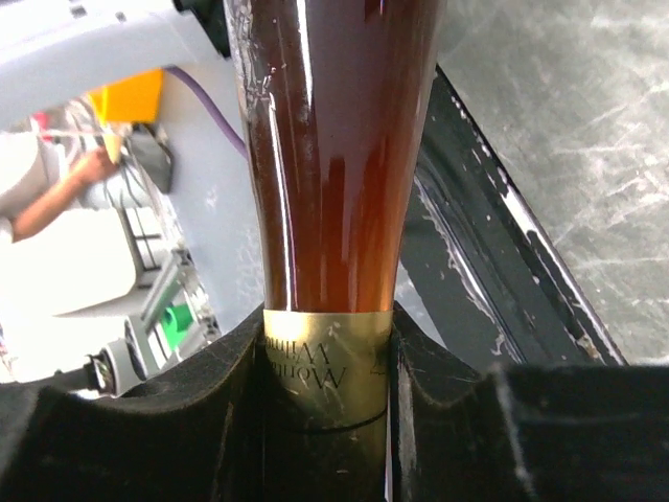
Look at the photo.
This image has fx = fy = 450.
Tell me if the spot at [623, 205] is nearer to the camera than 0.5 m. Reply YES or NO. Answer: YES.
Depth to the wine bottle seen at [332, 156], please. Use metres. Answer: The depth is 0.101 m.
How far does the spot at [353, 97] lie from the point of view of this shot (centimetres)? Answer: The camera is 10.0 cm from the spot at [353, 97].
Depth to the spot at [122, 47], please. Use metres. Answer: The depth is 0.300 m.
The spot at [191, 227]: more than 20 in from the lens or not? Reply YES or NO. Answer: YES.
